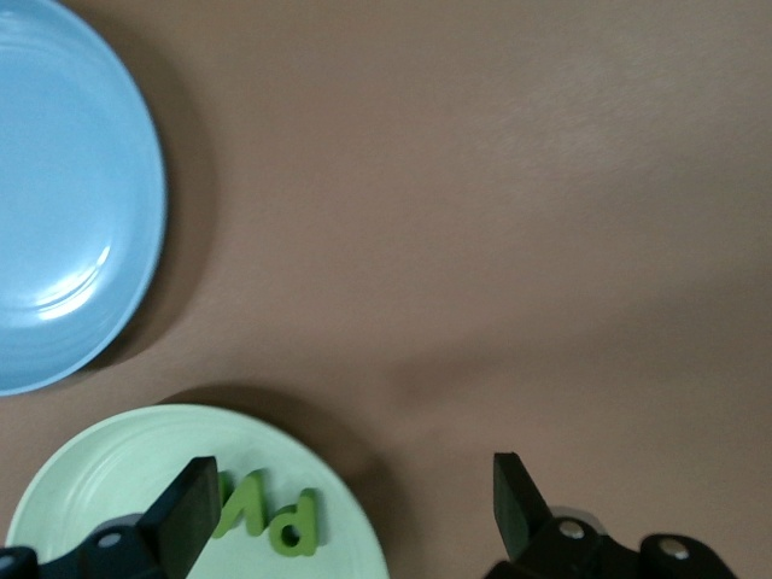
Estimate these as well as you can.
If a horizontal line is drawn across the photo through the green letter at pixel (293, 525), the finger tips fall above it.
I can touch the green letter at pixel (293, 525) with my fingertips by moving 1 inch left, 3 inches down and 3 inches forward.
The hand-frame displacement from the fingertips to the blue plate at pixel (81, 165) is 6 inches left, 5 inches up and 4 inches forward.
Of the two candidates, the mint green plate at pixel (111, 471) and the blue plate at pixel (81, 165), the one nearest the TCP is the mint green plate.
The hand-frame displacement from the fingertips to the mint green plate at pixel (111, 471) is 5 inches left, 2 inches down and 3 inches forward.
